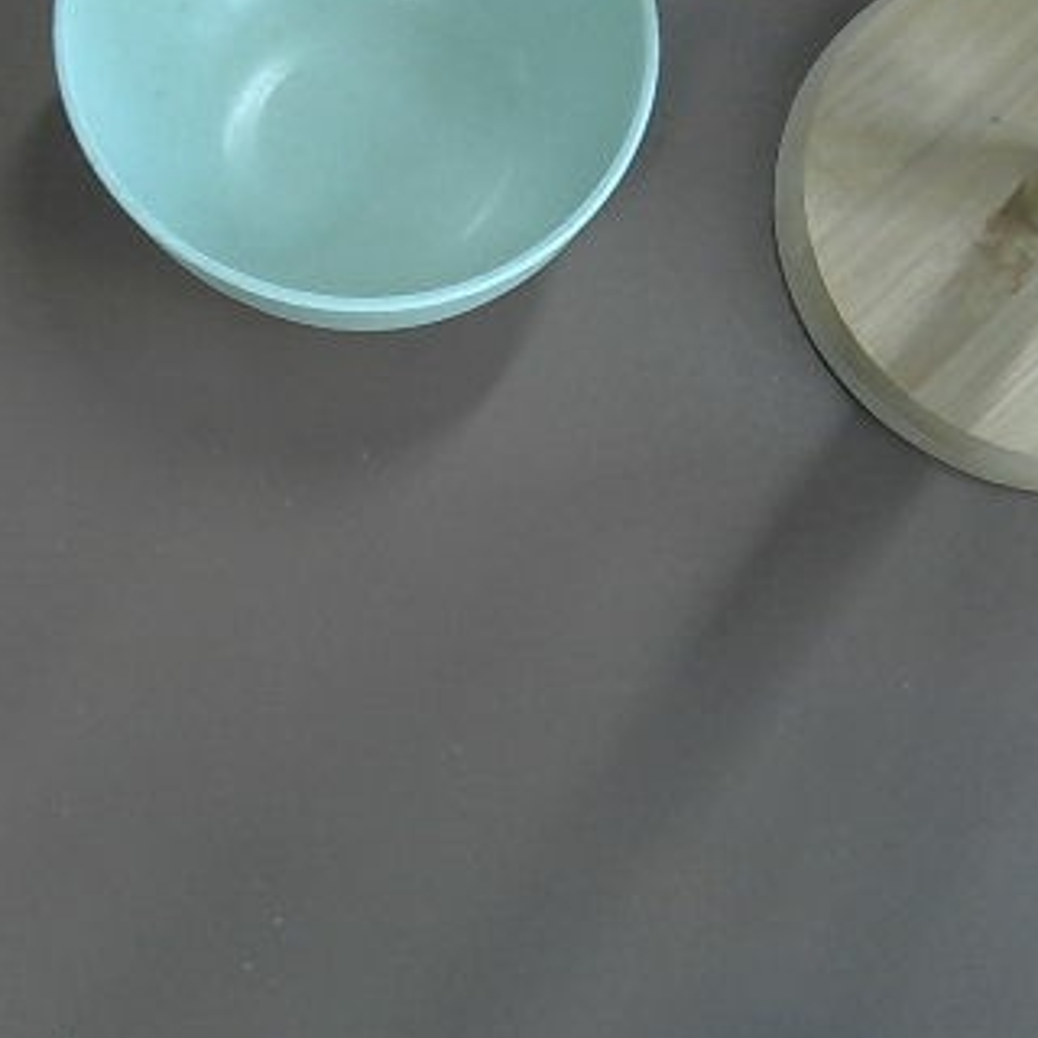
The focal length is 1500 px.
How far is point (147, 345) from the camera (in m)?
0.375
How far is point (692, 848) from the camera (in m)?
0.360
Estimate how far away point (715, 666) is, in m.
0.369
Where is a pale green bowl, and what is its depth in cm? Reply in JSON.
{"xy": [358, 82], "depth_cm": 38.3}
